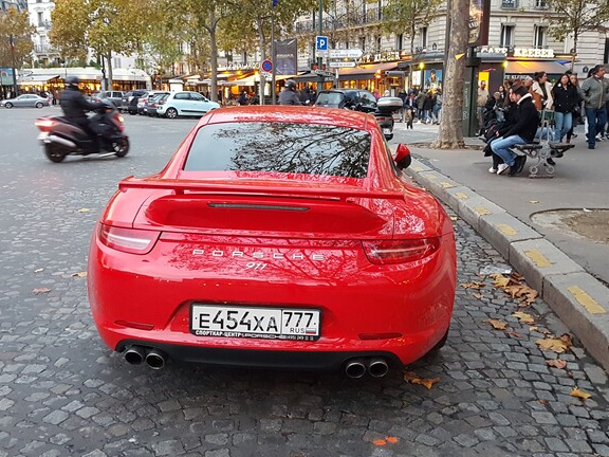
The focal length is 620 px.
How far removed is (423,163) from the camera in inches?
486

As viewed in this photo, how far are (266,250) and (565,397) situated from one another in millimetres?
1798

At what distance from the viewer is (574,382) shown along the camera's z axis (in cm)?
343

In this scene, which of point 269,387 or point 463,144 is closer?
point 269,387

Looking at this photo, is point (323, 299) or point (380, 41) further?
point (380, 41)

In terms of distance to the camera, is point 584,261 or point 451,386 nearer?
point 451,386

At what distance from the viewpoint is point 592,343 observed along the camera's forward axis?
12.3ft

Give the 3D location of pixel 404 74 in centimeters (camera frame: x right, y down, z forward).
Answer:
(696, -1072, 4278)

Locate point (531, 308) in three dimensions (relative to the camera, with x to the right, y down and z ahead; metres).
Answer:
(1.71, 0.60, 4.62)

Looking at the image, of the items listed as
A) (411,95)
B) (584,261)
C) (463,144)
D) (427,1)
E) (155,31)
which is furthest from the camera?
(155,31)

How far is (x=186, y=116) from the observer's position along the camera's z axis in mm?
39013

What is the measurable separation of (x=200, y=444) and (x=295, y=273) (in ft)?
2.83

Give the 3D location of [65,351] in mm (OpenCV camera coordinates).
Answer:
(-1447, 744, 3739)

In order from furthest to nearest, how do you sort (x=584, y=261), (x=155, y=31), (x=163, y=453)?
(x=155, y=31)
(x=584, y=261)
(x=163, y=453)

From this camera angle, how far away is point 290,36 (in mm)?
54397

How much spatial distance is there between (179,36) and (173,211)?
6200 centimetres

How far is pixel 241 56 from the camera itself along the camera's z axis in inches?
2829

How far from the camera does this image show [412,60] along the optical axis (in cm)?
3894

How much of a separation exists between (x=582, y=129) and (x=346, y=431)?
2351 centimetres

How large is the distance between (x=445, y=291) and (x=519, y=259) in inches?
106

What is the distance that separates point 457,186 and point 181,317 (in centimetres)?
704

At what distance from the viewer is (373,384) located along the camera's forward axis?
3343mm

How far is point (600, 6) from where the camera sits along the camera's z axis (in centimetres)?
3527
